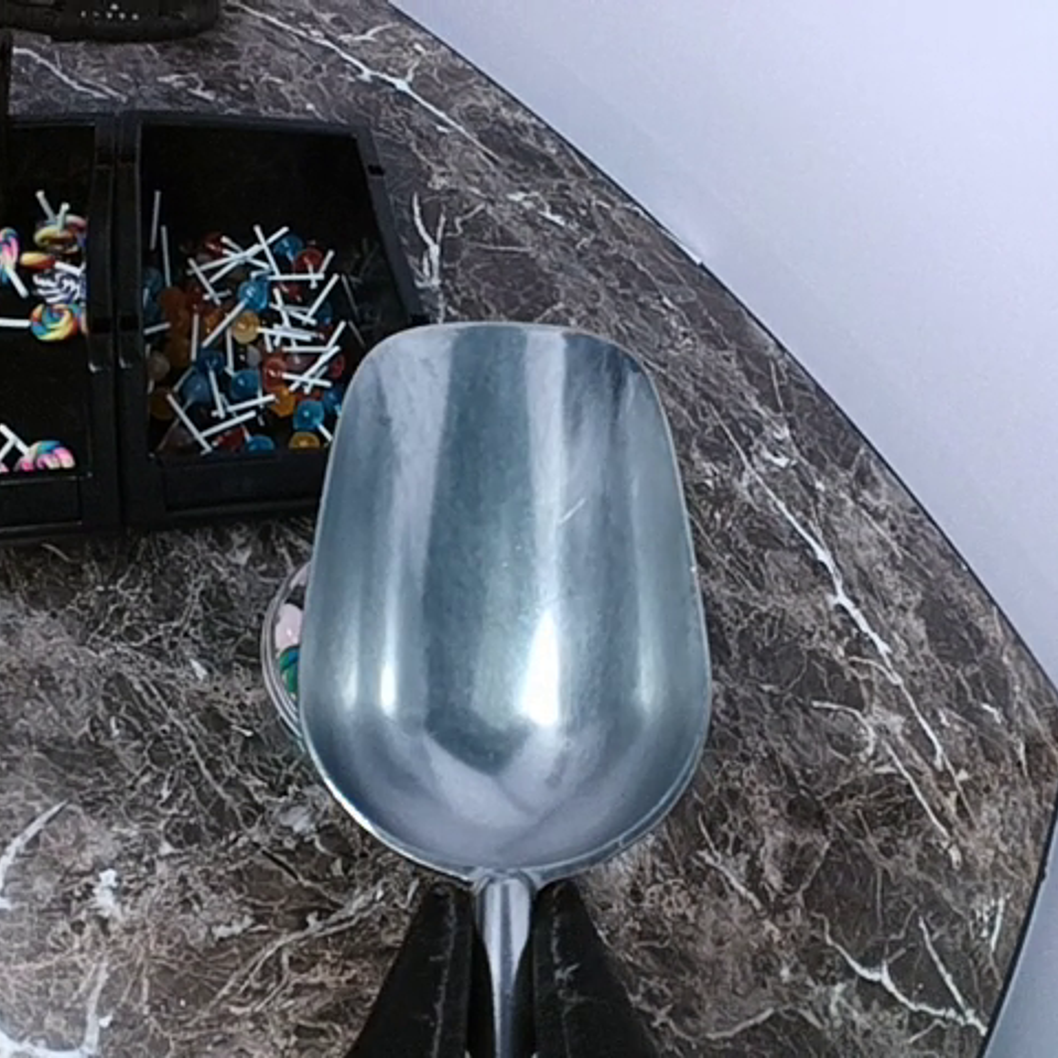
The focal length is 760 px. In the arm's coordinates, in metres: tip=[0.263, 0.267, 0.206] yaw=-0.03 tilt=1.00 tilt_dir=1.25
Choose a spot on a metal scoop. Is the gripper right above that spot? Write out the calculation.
Metal scoop: pixel (508, 598)
Where the gripper would land: (286, 898)
Gap right in the picture ≈ 0.001 m
Gap up in the picture ≈ 0.047 m
Picture right, in the arm's axes = (cos(yaw), sin(yaw)) = (cos(-0.03), sin(-0.03)) = (1.000, -0.030)
Picture up, in the arm's axes = (-sin(yaw), cos(yaw)) = (0.030, 1.000)
Move = gap right * picture right + gap up * picture up = 0.001 * (1.000, -0.030) + 0.047 * (0.030, 1.000) = (0.002, 0.047) m
Goal = tip + move = (0.263, 0.267) + (0.002, 0.047) = (0.265, 0.314) m
Length of the move = sqrt(0.002^2 + 0.047^2) = 0.047 m
Lined up (within 0.02 m)? 0.047 >= 0.02, so no
